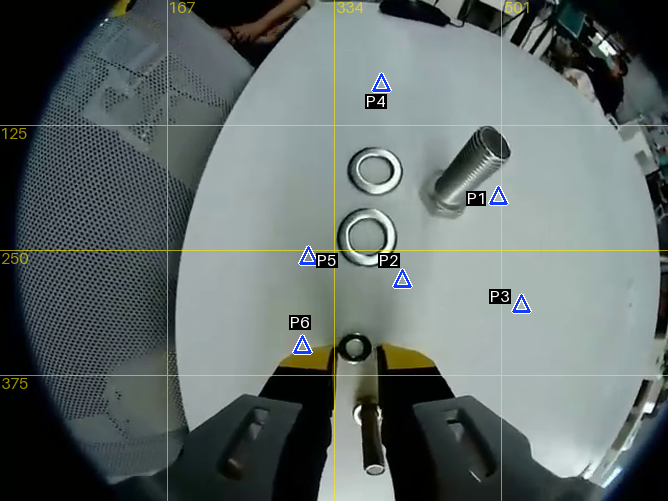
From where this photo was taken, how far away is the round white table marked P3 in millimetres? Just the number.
122

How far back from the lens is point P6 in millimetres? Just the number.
125

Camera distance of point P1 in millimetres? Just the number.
136

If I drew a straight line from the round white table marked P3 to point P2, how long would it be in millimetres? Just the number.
99

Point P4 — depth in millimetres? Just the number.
157

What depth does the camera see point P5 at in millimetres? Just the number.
134

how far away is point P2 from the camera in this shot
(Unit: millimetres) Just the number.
129

